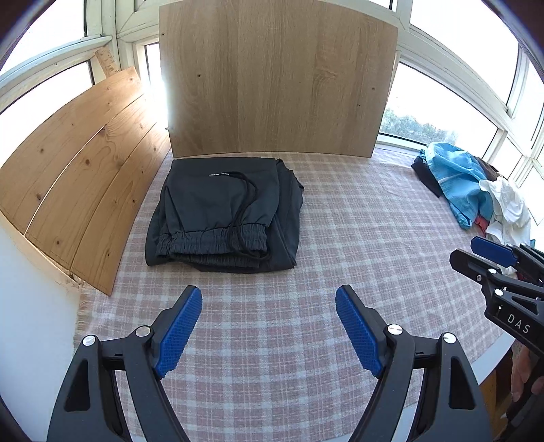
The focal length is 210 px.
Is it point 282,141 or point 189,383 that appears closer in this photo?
point 189,383

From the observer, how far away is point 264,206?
1.102 feet

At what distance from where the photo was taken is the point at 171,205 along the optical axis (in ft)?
1.100

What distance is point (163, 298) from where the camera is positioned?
0.275m

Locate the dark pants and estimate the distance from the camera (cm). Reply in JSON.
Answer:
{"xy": [224, 218], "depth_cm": 32.0}

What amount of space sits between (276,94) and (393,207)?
357 mm

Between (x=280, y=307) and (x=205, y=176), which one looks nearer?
(x=280, y=307)

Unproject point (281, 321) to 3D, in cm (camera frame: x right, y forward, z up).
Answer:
(1.6, 26.5, -12.3)

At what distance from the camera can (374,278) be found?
0.307 meters

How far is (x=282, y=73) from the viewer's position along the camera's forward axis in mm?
350

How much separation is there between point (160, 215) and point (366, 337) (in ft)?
1.170

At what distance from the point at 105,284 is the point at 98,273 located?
0.072 ft

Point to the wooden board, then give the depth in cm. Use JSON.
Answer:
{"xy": [278, 78], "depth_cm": 36.0}

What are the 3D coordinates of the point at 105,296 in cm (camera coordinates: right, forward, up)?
(-27.3, 26.0, -11.1)

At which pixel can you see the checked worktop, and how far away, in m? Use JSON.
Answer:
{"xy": [339, 238], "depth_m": 0.350}

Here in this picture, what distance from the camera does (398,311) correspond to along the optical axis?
0.272m

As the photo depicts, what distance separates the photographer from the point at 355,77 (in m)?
0.351

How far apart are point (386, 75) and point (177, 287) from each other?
61.9cm

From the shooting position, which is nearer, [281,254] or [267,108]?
[281,254]

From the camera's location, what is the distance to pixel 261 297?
0.285 meters
